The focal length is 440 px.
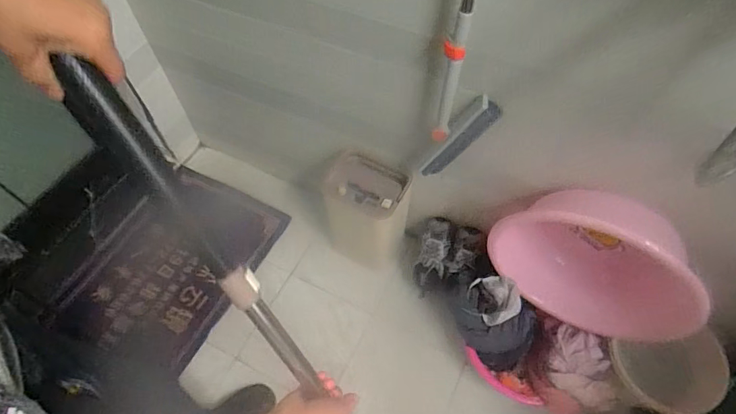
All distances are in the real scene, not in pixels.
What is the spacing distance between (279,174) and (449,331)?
2.611ft

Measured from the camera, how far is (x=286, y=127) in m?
1.336

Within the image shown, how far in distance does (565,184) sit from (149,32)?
1.169 m

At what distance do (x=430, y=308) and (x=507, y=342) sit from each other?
0.904 feet

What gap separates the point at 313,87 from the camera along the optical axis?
1.128 metres

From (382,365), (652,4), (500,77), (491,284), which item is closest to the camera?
(652,4)

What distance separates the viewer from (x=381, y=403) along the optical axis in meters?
1.280

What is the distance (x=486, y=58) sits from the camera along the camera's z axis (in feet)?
2.808

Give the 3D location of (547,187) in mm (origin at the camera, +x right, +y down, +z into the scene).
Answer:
(405, -45, 987)

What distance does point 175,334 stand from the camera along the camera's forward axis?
4.362 feet

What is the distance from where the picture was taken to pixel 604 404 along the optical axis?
1043 mm

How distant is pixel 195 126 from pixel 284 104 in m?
0.502

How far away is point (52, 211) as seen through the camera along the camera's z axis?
4.765 feet

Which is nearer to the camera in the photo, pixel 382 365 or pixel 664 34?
pixel 664 34

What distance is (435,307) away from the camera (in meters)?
1.327

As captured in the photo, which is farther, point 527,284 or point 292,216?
point 292,216

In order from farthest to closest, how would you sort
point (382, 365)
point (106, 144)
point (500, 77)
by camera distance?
point (106, 144)
point (382, 365)
point (500, 77)

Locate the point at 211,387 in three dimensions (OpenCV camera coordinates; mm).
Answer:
(-443, 512, 1241)

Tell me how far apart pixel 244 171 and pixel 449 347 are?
948mm

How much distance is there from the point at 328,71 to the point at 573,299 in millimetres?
812

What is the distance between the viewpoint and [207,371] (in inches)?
49.71

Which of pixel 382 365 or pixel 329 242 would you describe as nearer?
pixel 382 365

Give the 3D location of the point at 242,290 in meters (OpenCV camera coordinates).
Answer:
(-0.126, 0.084, 0.439)
